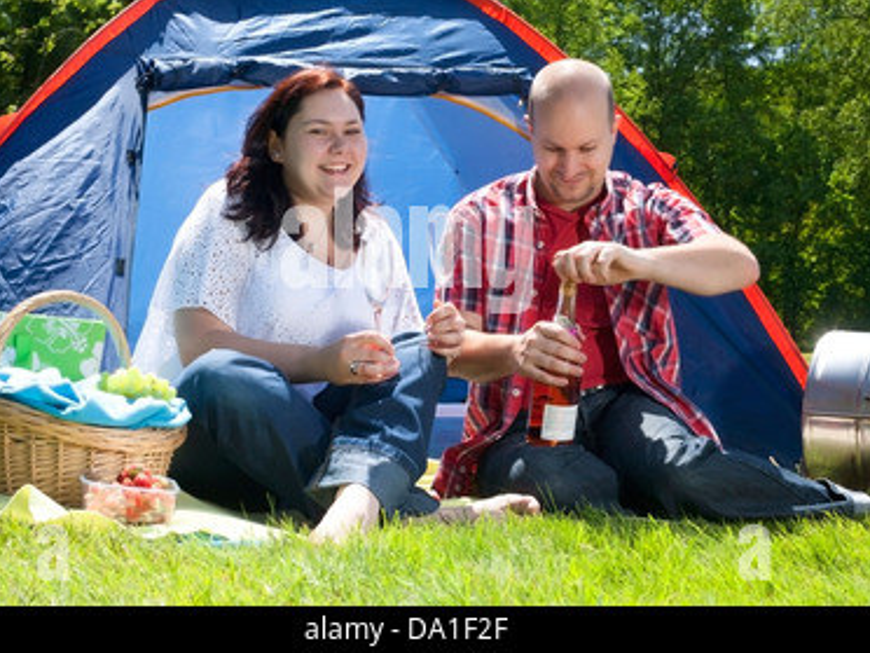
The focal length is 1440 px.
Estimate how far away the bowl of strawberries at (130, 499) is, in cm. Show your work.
Edge pixels: (82, 492), (176, 496)
Actual span ≈ 17.7 cm
Apparent span = √((176 − 82)² + (496 − 492)²) = 94 px
Distance from the camera = focal length × actual span / apparent span = 1440 × 17.7 / 94 = 271.1 cm
